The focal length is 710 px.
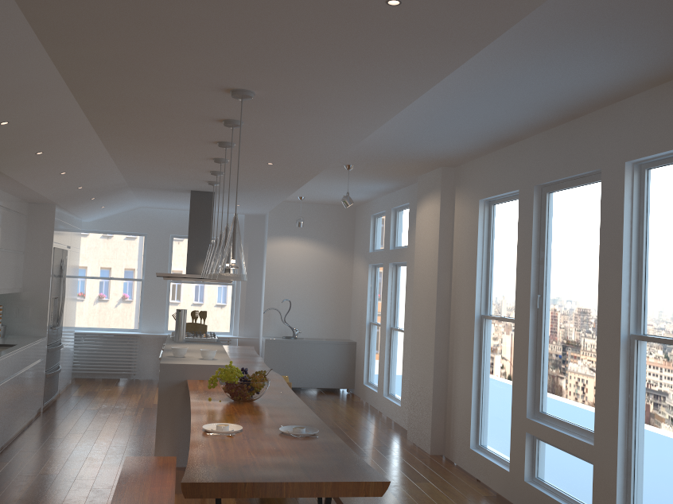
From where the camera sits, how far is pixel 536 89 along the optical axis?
159 inches

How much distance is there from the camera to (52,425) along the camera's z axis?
6965mm

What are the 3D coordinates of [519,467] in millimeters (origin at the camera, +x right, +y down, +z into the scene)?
(1325, 1562, 5168)

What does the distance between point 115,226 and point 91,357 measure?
1.94 m

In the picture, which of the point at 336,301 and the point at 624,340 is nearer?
the point at 624,340

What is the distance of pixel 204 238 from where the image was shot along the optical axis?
799 centimetres

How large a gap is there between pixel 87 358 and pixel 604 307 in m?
7.93

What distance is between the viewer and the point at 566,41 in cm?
325

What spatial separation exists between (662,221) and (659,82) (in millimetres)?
758

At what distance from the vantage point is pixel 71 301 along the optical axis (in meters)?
9.21

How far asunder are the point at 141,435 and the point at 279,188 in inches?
111

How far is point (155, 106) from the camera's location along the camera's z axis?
13.4 feet

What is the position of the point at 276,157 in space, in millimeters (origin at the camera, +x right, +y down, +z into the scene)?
(-476, -754, 5574)

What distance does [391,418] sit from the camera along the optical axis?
8.24 meters

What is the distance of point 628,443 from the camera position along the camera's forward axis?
404 centimetres

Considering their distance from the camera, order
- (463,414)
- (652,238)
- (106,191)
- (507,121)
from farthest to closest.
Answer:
(106,191) → (463,414) → (507,121) → (652,238)

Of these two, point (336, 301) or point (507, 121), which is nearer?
point (507, 121)

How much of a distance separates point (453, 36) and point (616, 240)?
6.55ft

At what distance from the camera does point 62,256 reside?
26.9ft

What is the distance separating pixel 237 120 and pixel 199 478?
224cm

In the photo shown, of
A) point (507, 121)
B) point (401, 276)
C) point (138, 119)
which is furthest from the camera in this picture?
point (401, 276)

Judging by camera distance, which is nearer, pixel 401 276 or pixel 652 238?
pixel 652 238

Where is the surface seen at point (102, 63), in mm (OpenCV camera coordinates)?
(-1104, -886, 3293)
